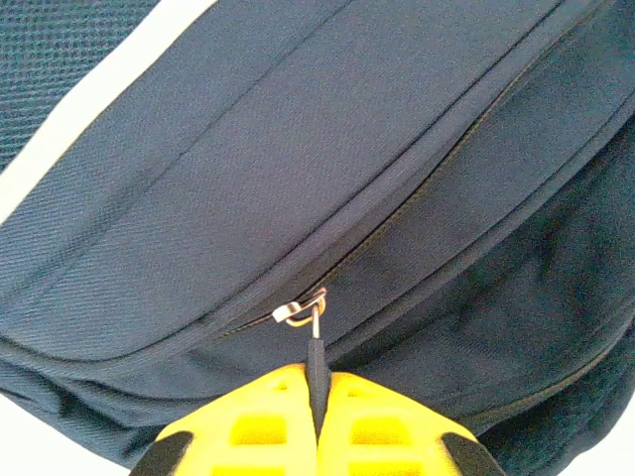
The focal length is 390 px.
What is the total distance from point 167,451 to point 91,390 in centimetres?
8.8

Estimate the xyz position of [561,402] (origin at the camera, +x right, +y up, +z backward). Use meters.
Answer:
(0.107, -0.071, -0.171)

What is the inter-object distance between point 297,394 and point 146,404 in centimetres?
8.0

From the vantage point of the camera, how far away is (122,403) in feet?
0.426

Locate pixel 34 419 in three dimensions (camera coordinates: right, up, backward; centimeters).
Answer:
(-12.6, -7.9, -17.2)

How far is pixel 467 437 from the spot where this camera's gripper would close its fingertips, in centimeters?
3.9

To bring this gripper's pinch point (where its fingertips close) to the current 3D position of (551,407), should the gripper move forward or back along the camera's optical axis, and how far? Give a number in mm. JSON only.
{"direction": "forward", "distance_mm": 78}

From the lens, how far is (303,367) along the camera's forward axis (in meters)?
0.091

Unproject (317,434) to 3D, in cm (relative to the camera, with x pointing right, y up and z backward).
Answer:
(0.0, -3.3, -6.7)

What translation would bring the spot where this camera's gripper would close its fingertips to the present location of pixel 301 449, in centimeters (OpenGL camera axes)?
(-0.3, 0.3, 3.3)

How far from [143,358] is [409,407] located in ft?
0.249

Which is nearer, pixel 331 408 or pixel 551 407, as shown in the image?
pixel 331 408

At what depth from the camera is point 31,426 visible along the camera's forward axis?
0.563 ft

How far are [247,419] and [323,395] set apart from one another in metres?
0.015

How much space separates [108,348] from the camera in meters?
0.109

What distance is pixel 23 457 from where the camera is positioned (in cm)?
17.1

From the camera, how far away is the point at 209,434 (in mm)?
64

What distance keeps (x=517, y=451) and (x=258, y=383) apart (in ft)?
0.476

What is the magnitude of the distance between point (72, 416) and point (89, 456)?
0.047 m

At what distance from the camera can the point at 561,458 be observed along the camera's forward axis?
0.548 feet

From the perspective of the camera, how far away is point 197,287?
0.107 m

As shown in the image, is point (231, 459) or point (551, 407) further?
point (551, 407)

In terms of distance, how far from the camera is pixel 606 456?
0.549 ft
